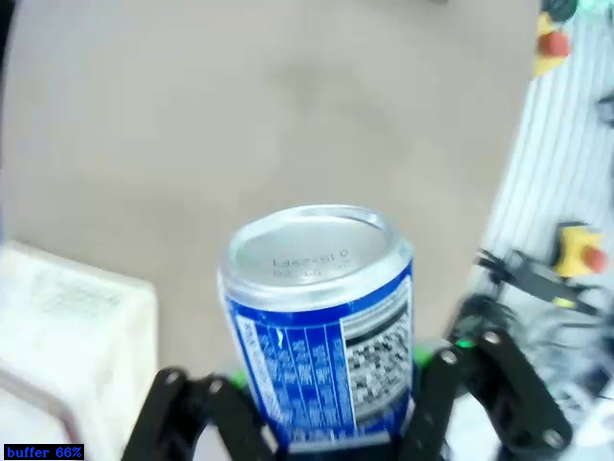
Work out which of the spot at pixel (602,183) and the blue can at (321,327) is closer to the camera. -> the blue can at (321,327)
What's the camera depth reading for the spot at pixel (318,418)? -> approx. 9.3 cm
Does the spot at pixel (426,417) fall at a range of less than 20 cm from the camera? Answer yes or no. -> yes
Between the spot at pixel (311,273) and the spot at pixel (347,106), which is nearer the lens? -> the spot at pixel (311,273)
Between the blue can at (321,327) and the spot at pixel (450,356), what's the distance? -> approx. 5.0 cm
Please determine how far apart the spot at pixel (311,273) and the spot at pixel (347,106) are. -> approx. 25.3 cm
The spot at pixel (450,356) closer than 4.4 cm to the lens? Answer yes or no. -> no
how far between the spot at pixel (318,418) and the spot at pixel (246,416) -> approx. 2.2 cm
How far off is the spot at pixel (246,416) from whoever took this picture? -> approx. 9.3 cm
